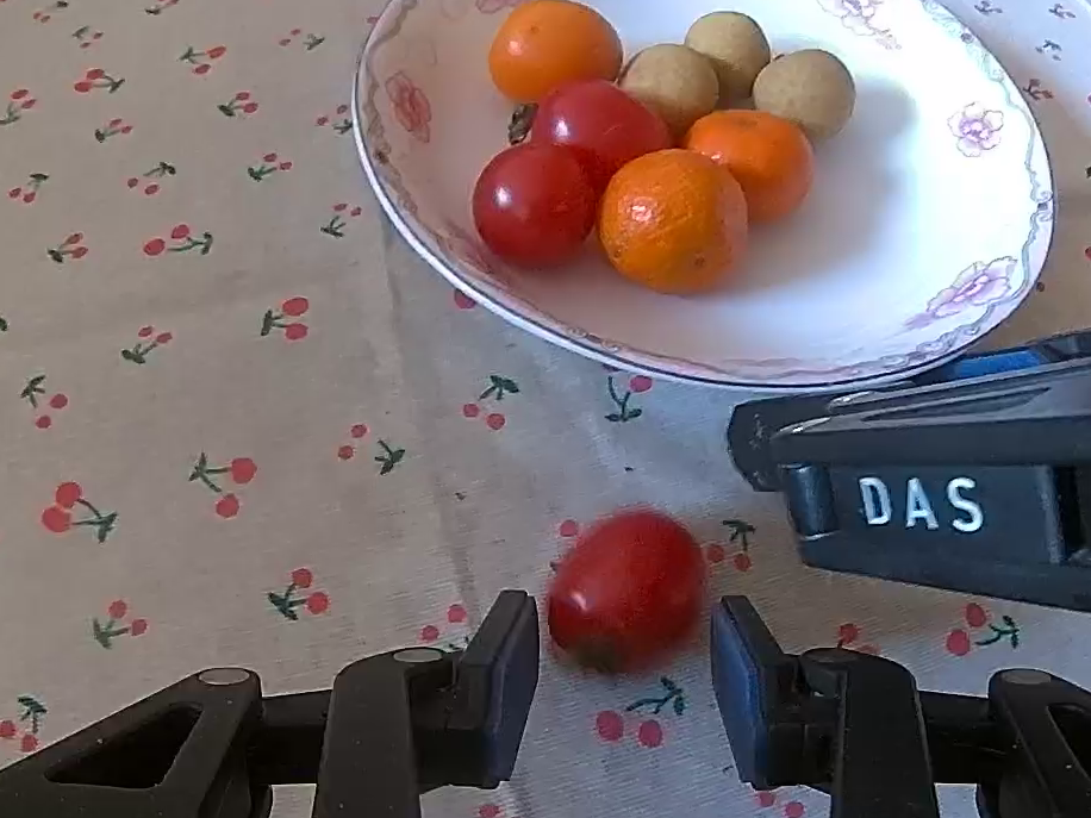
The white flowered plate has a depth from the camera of 9.3 inches.
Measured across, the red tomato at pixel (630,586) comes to 1.1 inches.
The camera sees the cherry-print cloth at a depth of 7.5 inches.
